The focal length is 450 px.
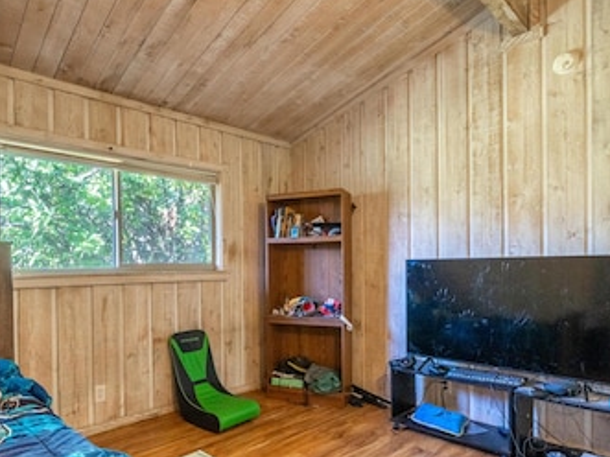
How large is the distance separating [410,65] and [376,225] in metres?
1.23

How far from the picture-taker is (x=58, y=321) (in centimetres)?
272

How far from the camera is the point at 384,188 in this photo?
3663 millimetres

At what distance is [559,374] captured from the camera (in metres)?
2.50

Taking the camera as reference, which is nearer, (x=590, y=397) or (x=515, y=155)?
(x=590, y=397)

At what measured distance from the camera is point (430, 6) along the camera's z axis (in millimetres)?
3043

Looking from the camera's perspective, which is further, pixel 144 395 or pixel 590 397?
pixel 144 395

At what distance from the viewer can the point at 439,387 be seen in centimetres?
330

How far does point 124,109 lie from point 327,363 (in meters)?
2.61

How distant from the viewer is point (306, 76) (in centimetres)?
345

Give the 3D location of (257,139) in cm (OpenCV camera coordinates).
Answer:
(-45, -77, 407)

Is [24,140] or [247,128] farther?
[247,128]

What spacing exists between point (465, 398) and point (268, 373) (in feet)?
5.18

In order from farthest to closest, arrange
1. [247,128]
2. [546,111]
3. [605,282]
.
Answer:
[247,128]
[546,111]
[605,282]

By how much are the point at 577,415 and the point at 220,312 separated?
2.58 m

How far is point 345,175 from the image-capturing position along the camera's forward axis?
3.93 meters

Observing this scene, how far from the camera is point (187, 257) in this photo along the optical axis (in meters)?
3.56

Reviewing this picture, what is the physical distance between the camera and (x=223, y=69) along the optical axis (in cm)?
314

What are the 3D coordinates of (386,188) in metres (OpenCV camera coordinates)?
(0.62, -0.29, 3.65)

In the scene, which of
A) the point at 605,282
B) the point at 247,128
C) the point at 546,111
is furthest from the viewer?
the point at 247,128

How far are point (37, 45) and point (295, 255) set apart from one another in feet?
8.19

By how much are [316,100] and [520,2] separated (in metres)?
1.51

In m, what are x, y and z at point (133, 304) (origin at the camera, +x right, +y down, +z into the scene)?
(-1.25, 0.57, 3.11)
